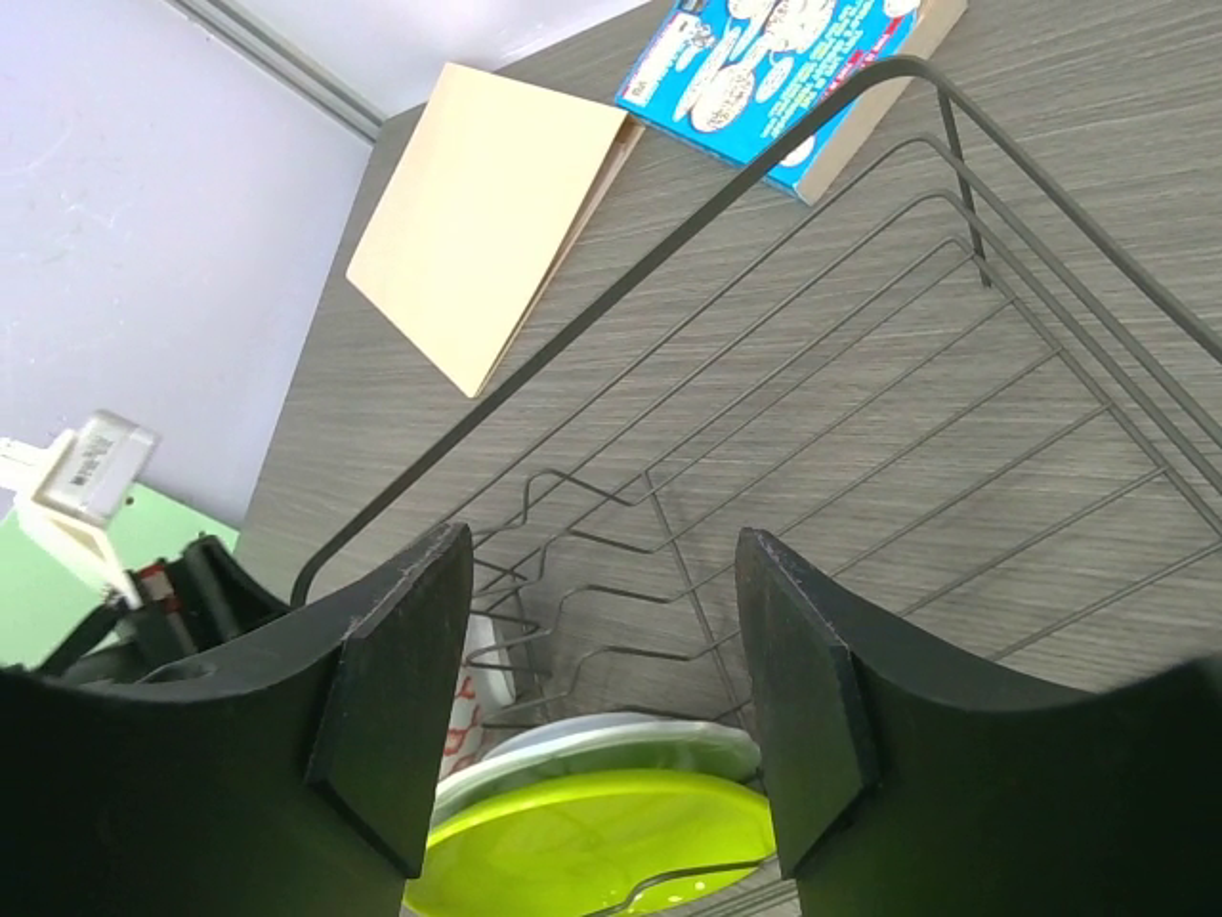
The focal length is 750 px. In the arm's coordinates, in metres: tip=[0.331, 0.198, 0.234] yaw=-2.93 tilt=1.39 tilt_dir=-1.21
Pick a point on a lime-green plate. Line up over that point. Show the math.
Lime-green plate: at (554, 849)
Spot straight below the gripper: (944, 688)
Gap right in the image ~ -0.116 m
Gap up in the image ~ -0.059 m
Image right, in the arm's axes = (cos(yaw), sin(yaw)) = (cos(-2.93), sin(-2.93)) = (-0.978, -0.210)
Image up, in the arm's axes = (-sin(yaw), cos(yaw)) = (0.210, -0.978)
Move = gap right * image right + gap up * image up = -0.116 * (-0.978, -0.210) + (-0.059) * (0.210, -0.978) = (0.101, 0.082) m
Target = tip + move = (0.331, 0.198) + (0.101, 0.082) = (0.432, 0.280) m
Length of the move = sqrt(0.101**2 + 0.082**2) = 0.130 m
Already lined up (within 0.02 m)? 0.130 >= 0.02, so no
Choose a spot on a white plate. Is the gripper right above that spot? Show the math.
White plate: at (711, 749)
Spot straight below the gripper: (944, 688)
Gap right in the image ~ -0.058 m
Gap up in the image ~ -0.026 m
Image right, in the arm's axes = (cos(yaw), sin(yaw)) = (cos(-2.93), sin(-2.93)) = (-0.978, -0.210)
Image up, in the arm's axes = (-sin(yaw), cos(yaw)) = (0.210, -0.978)
Move = gap right * image right + gap up * image up = -0.058 * (-0.978, -0.210) + (-0.026) * (0.210, -0.978) = (0.051, 0.038) m
Target = tip + move = (0.331, 0.198) + (0.051, 0.038) = (0.382, 0.236) m
Length of the move = sqrt(0.051**2 + 0.038**2) = 0.064 m
Lined up (within 0.02 m)? 0.064 >= 0.02, so no
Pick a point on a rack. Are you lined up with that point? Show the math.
Rack: at (951, 411)
Spot straight below the gripper: (944, 688)
Gap right in the image ~ 0.027 m
Gap up in the image ~ 0.116 m
Image right, in the arm's axes = (cos(yaw), sin(yaw)) = (cos(-2.93), sin(-2.93)) = (-0.978, -0.210)
Image up, in the arm's axes = (-sin(yaw), cos(yaw)) = (0.210, -0.978)
Move = gap right * image right + gap up * image up = 0.027 * (-0.978, -0.210) + 0.116 * (0.210, -0.978) = (-0.002, -0.119) m
Target = tip + move = (0.331, 0.198) + (-0.002, -0.119) = (0.329, 0.079) m
Length of the move = sqrt((-0.002)**2 + (-0.119)**2) = 0.119 m
Lined up (within 0.02 m)? 0.119 >= 0.02, so no
